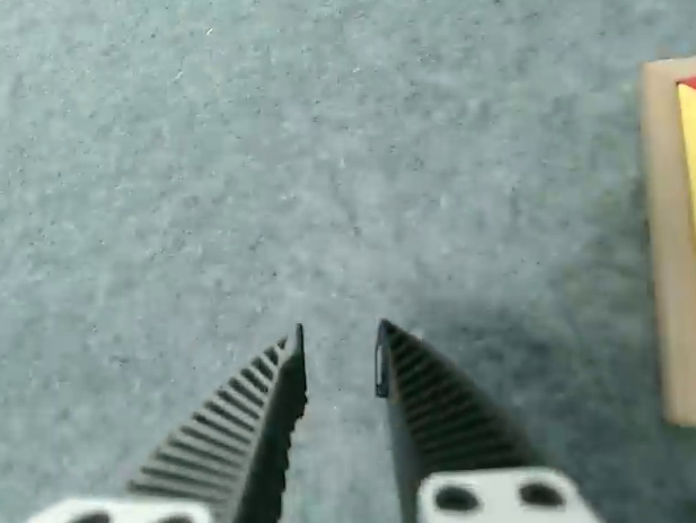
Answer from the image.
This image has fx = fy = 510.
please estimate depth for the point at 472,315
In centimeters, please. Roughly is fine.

~16 cm

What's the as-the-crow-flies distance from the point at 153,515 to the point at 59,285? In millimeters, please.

~182 mm

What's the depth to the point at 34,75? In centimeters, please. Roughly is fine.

~28 cm

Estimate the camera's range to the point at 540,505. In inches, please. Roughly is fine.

~3 in

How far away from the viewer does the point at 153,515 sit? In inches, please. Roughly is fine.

~3 in

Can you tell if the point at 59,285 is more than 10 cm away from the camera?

yep

